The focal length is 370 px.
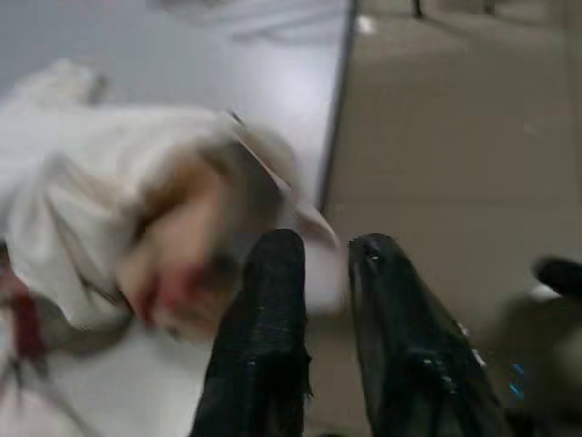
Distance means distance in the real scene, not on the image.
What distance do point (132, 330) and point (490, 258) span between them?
85.4cm

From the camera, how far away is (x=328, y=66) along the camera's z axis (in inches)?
9.83

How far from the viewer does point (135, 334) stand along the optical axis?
0.702ft

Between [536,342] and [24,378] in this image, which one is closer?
[24,378]

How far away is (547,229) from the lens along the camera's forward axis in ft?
2.768

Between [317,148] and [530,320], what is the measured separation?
33.78 inches

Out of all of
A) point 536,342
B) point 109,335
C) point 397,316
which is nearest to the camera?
point 397,316

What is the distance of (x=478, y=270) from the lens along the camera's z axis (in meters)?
0.860

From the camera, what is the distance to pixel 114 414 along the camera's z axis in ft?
0.662

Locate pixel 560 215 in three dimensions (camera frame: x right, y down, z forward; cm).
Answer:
(62.1, -0.9, 84.2)

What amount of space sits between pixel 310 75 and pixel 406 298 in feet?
0.711

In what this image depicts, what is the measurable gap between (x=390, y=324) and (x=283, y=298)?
19 millimetres

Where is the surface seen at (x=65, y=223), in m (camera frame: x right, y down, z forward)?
(-0.110, 0.002, 0.179)

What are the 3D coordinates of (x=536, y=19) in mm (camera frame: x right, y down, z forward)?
(673, -547, 1004)

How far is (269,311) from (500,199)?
38.12 inches

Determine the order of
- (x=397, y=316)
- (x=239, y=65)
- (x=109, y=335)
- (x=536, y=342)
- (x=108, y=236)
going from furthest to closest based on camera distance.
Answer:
(x=536, y=342)
(x=239, y=65)
(x=109, y=335)
(x=108, y=236)
(x=397, y=316)

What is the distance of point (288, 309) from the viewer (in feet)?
0.214

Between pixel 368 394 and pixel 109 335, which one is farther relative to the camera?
pixel 109 335

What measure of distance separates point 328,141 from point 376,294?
163 millimetres

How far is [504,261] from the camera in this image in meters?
0.852

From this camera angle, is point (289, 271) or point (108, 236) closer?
point (289, 271)

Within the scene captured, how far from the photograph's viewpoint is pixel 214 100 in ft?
0.916

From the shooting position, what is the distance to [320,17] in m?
0.272
